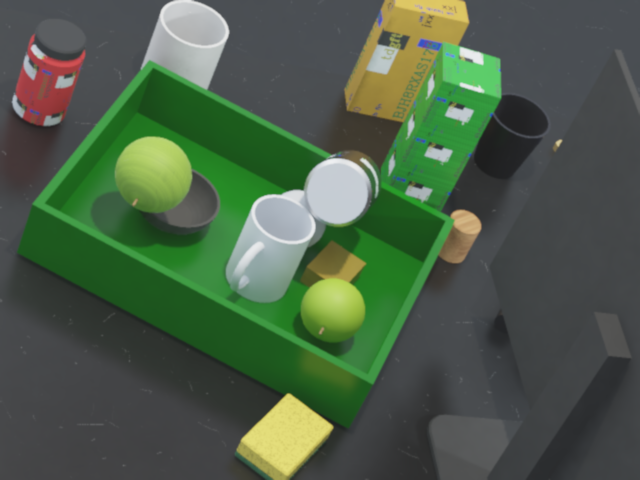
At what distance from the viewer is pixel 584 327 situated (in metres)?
1.823

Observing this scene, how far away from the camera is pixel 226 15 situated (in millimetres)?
3910

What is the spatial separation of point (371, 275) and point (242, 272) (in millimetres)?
212

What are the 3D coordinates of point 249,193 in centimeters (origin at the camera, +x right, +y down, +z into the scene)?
(-8.2, -5.4, 218.3)

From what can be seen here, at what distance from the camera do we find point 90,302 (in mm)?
1987

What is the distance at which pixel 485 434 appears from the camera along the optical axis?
2031mm

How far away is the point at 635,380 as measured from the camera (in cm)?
177.2

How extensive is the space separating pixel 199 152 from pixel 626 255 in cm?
59.6

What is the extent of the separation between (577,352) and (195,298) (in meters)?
0.402

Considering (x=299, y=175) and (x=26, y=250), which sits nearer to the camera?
(x=26, y=250)

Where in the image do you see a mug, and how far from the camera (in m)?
(269, 248), 2.009 m

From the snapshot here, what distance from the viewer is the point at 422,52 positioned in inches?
90.31

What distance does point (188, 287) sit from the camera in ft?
6.379

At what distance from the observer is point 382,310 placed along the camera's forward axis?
6.960 feet

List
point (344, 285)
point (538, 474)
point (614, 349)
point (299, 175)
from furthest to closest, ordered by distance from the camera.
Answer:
point (299, 175) → point (344, 285) → point (538, 474) → point (614, 349)

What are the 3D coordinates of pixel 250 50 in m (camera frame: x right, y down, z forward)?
(-0.143, -0.389, 3.856)

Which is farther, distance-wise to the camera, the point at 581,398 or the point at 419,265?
the point at 419,265

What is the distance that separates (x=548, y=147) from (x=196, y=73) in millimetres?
501
